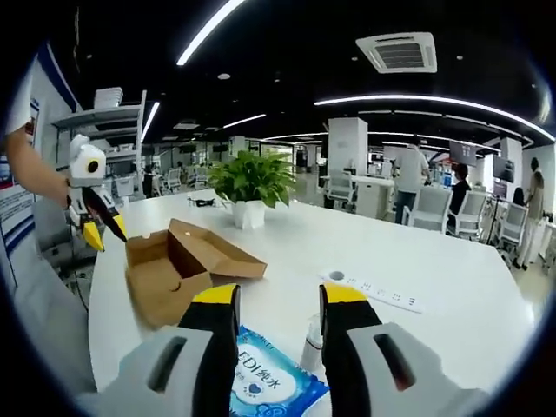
How far off is the surface at (323, 136) from whoever took this picture?
(1) 1224.7 centimetres
(2) 378.0 centimetres
(3) 559.3 centimetres
(4) 827.7 centimetres
(3)
How far does the camera sit from the surface at (311, 142)?
(1) 1118.8 centimetres
(2) 557.7 centimetres
(3) 2244.2 centimetres
(2)
the camera and the surface at (323, 254) more than 80 centimetres apart?
(1) No
(2) Yes
(1)
the surface at (311, 155) or the surface at (374, 320) nearer to camera
(1) the surface at (374, 320)
(2) the surface at (311, 155)
(1)
What's the range from the camera to the surface at (391, 301)?
(1) 130.4 centimetres
(2) 81.4 centimetres
(3) 50.8 centimetres
(4) 31.7 centimetres
(4)
Not the pixel distance, the real one: how far is the surface at (323, 254) from the surface at (242, 268)?
(1) 44.7 centimetres
(2) 29.4 centimetres
(2)
What's the z-distance of the surface at (242, 268) from the camera?
(1) 20.6 centimetres
(2) 36.6 centimetres
(3) 6.5 centimetres
(4) 11.6 centimetres
(2)
need distance the surface at (311, 142) to the surface at (391, 301)
(1) 576.0 centimetres
(2) 166.8 centimetres
(3) 1070.5 centimetres
(4) 309.9 centimetres
(1)
